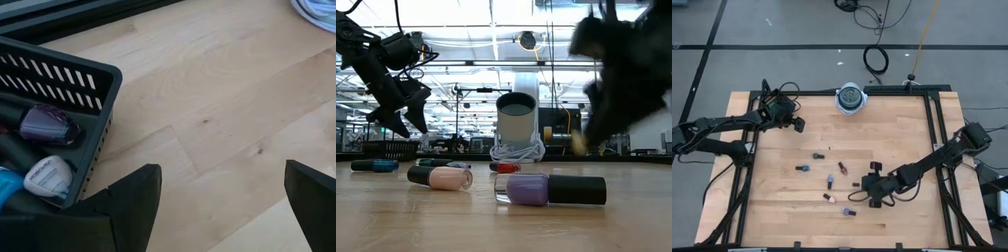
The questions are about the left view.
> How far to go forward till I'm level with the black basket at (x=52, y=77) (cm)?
5.0
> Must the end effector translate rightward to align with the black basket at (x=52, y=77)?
No.
